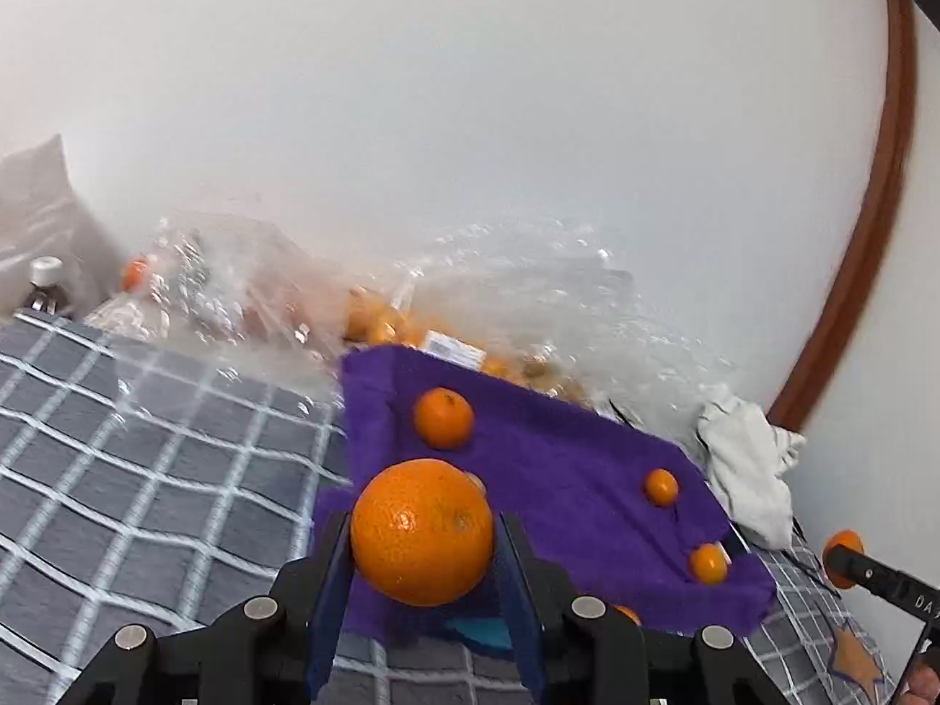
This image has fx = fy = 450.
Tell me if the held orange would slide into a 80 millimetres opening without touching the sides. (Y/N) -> Y
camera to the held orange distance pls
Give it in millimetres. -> Estimated at 105 millimetres.
